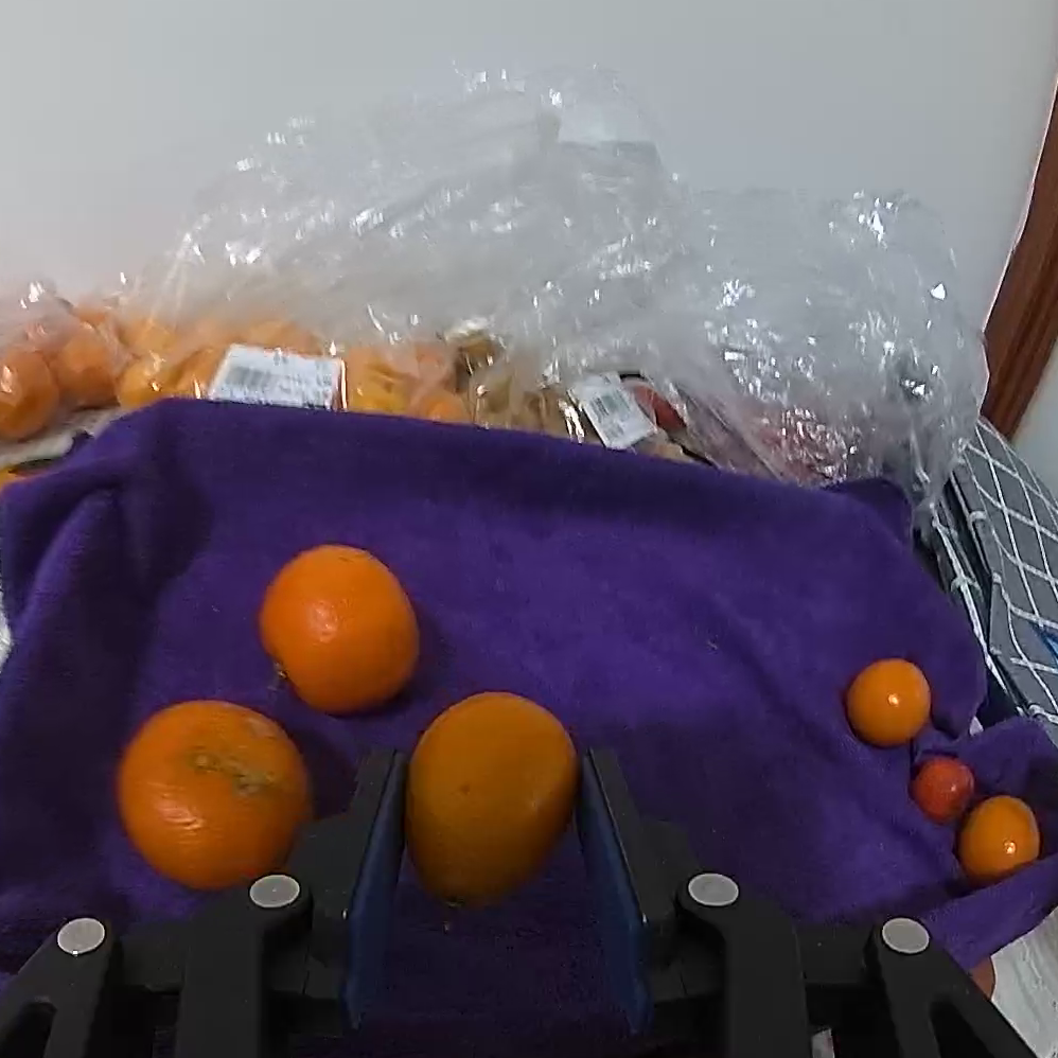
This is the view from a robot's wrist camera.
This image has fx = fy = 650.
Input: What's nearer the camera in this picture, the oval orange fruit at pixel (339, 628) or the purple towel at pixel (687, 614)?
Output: The oval orange fruit.
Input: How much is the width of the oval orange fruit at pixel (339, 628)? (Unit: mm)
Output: Roughly 35 millimeters.
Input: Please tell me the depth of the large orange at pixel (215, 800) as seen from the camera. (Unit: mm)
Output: Roughly 112 millimeters.
